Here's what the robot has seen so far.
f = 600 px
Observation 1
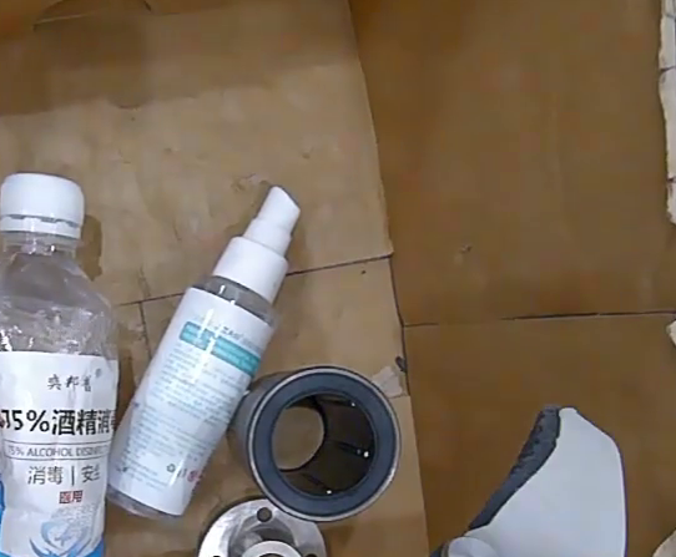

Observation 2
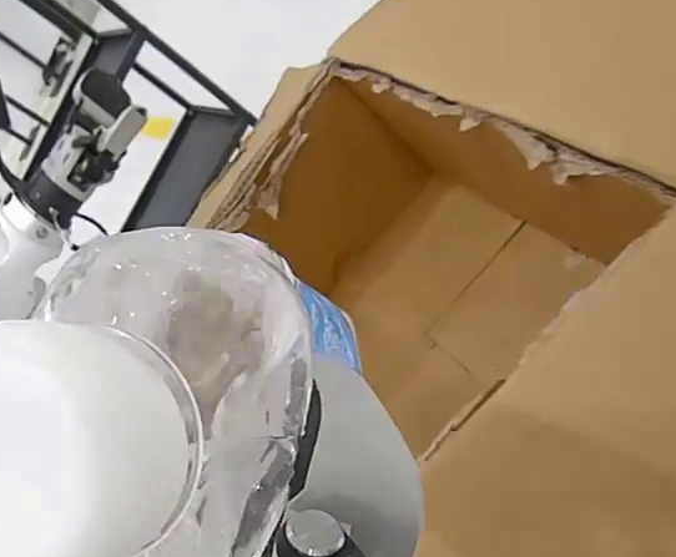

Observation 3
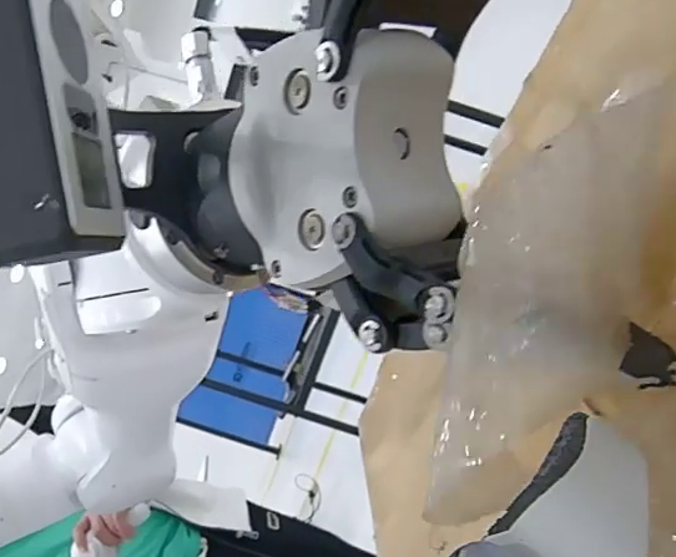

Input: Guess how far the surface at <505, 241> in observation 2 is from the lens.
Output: roughly 21 inches
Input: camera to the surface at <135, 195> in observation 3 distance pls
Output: roughly 9 inches
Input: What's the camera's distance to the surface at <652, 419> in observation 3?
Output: roughly 6 inches
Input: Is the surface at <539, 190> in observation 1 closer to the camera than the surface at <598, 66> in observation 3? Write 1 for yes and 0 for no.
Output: 1
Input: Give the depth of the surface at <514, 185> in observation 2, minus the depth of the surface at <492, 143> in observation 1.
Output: 9 inches
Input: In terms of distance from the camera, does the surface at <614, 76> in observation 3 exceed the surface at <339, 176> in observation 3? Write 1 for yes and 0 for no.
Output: 1
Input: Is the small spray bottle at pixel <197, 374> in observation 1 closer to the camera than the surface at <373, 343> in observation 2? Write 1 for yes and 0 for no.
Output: 1
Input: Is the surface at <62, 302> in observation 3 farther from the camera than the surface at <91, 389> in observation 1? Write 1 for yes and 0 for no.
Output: 1
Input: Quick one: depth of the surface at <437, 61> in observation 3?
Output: roughly 7 inches
